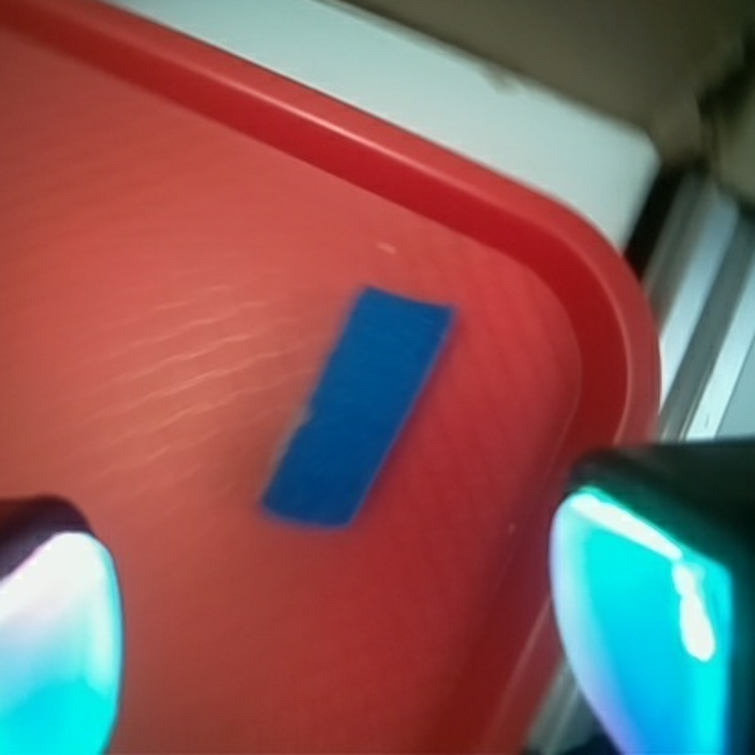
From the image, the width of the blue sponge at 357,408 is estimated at 2.7 cm.
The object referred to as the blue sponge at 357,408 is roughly 7.0 cm long.
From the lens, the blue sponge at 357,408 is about 17.3 cm away.
